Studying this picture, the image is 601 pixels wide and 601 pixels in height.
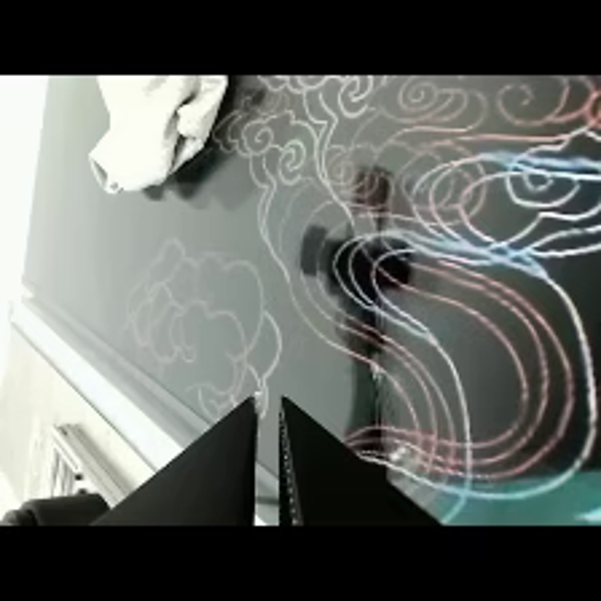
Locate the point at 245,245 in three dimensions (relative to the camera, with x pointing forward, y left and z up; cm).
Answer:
(55.1, 1.4, 7.9)

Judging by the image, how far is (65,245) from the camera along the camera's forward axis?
91.9cm

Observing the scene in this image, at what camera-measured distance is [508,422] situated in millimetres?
343

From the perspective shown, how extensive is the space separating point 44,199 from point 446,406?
32.71 inches

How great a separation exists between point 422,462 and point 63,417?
585mm

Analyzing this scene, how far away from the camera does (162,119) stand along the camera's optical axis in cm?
60.4

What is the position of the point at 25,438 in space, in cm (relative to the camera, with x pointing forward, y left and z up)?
(97.3, 37.2, -16.6)

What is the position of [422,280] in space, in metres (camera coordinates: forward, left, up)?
(0.393, -0.103, 0.034)

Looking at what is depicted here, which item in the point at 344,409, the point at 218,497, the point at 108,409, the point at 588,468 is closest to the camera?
the point at 218,497

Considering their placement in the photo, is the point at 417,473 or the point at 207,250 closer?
the point at 417,473

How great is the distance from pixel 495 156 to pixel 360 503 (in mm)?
286

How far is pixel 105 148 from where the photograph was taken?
685mm

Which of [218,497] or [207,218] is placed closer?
[218,497]

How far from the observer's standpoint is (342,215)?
454mm

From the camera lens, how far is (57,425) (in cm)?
84.9

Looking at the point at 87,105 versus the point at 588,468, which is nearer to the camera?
the point at 588,468

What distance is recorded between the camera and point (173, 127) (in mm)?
606

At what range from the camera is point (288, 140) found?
50.9cm

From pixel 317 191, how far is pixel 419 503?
0.241m

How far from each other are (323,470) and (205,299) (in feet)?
1.521

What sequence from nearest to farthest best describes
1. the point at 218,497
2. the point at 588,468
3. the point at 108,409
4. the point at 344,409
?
the point at 218,497
the point at 588,468
the point at 344,409
the point at 108,409

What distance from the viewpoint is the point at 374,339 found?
42.4cm

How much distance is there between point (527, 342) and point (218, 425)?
0.228 metres
